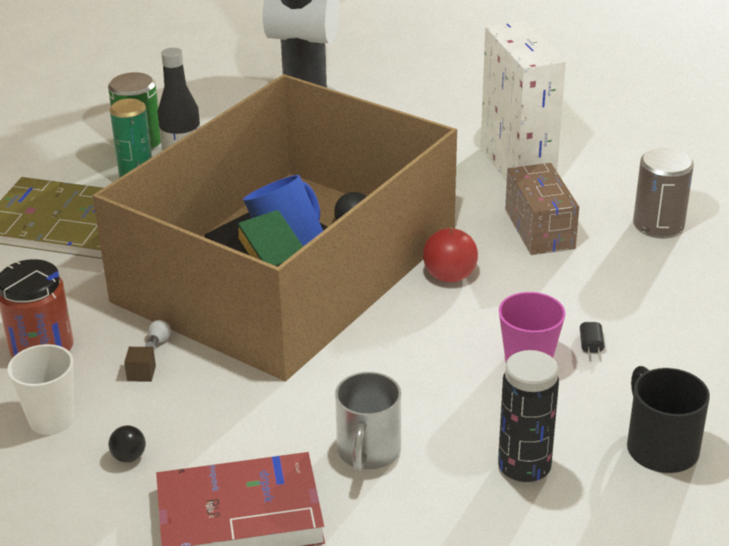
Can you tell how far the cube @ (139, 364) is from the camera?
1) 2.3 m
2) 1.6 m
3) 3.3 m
2) 1.6 m
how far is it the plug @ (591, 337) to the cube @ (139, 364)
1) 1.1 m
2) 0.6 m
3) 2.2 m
2) 0.6 m
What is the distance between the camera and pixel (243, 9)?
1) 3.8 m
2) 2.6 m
2) 2.6 m
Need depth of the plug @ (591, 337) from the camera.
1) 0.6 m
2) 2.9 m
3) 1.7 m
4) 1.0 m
3) 1.7 m
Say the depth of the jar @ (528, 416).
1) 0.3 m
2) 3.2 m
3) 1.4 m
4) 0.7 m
3) 1.4 m
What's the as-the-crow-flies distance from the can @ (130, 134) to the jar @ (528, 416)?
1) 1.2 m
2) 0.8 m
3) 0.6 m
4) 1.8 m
2) 0.8 m
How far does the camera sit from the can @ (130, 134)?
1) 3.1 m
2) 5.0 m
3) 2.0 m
3) 2.0 m
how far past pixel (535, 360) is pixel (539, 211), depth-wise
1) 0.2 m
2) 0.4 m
2) 0.4 m
